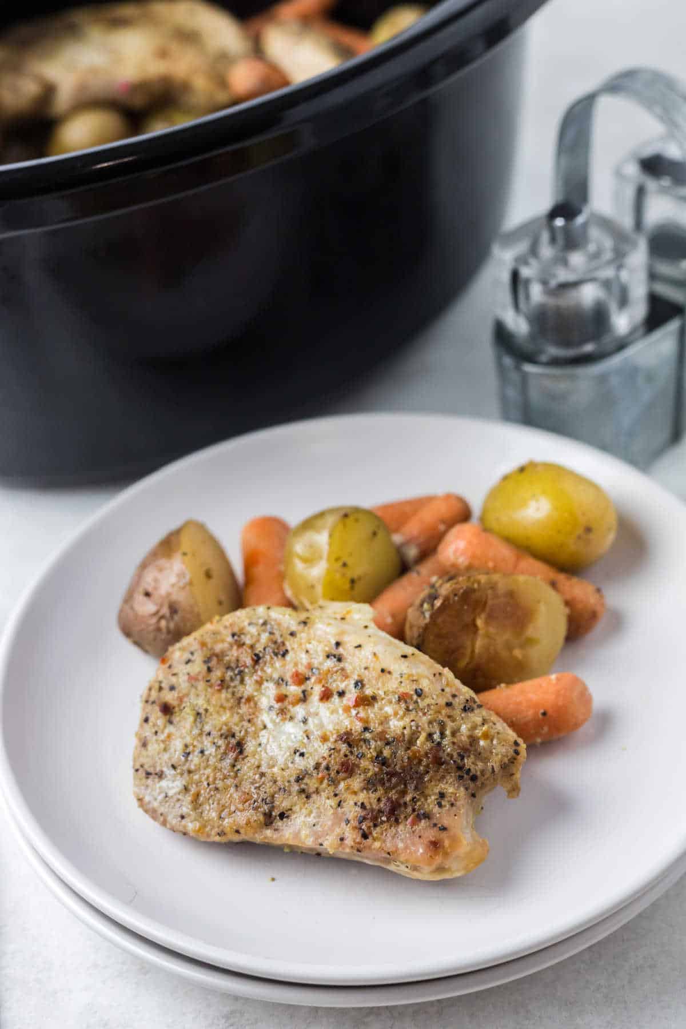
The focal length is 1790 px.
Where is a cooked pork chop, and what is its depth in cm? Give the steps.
Position in the image: (319, 743)
Endpoints: (143, 706), (517, 783)
Apparent size = √((517 − 143)² + (783 − 706)²) = 382 px
Actual size ≈ 10.3 cm
Distance = focal length × actual size ÷ apparent size = 1790 × 10.3 ÷ 382 = 48.3 cm
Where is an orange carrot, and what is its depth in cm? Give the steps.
Position in the image: (519, 562)
Endpoints: (447, 535), (603, 611)
Apparent size = √((603 − 447)² + (611 − 535)²) = 174 px
Actual size ≈ 5.4 cm
Distance = focal length × actual size ÷ apparent size = 1790 × 5.4 ÷ 174 = 55.6 cm
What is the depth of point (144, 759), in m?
0.50
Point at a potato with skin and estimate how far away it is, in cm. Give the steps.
Position in the image: (490, 627)
Endpoints: (405, 622), (566, 632)
Apparent size = √((566 − 405)² + (632 − 622)²) = 161 px
Actual size ≈ 4.7 cm
Distance = focal length × actual size ÷ apparent size = 1790 × 4.7 ÷ 161 = 52.3 cm
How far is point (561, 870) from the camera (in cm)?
47.8
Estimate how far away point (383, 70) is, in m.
0.54
